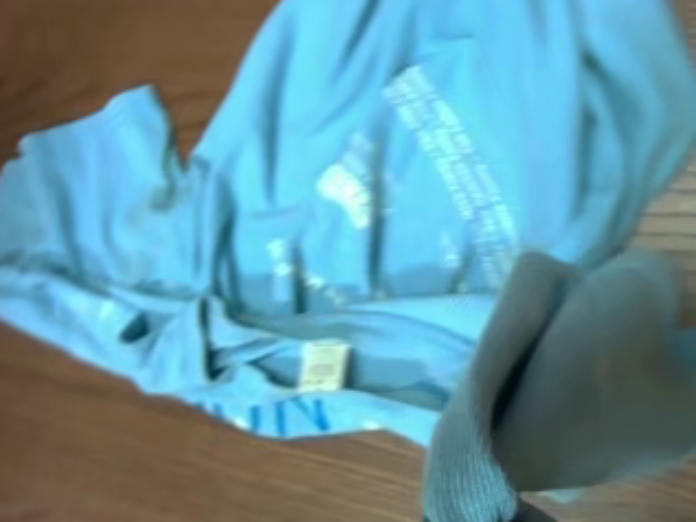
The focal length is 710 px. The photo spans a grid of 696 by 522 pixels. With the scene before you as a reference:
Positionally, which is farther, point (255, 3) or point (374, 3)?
point (255, 3)

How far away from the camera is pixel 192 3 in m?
0.46

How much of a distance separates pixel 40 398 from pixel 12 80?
21.6cm

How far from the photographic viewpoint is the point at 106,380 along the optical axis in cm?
48.8

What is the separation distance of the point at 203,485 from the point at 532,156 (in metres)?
0.28

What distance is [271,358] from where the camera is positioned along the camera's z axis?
401 mm

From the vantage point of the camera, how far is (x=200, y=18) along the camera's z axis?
459 mm

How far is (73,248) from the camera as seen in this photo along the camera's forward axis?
19.62 inches

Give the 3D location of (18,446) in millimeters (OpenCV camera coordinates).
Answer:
(-220, 127, 522)

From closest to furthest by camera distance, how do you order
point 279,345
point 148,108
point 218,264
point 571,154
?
point 571,154 → point 279,345 → point 218,264 → point 148,108

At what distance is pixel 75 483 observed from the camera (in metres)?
0.50

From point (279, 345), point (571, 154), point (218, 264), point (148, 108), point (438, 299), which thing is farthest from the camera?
point (148, 108)

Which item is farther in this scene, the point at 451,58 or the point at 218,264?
the point at 218,264

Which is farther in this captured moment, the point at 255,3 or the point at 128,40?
the point at 128,40

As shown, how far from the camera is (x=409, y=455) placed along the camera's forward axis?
39.1cm

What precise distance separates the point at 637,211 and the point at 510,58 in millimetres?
96

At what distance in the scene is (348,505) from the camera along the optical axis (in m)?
0.41

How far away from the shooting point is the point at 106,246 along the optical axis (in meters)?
0.49

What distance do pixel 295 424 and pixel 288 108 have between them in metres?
0.18

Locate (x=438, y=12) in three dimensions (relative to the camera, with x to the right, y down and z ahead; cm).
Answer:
(4.7, -12.8, 36.6)

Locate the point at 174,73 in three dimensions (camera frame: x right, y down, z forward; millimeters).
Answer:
(-104, -116, 467)

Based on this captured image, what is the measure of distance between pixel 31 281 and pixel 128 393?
9.4cm

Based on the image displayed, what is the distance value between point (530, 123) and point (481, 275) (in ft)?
0.28
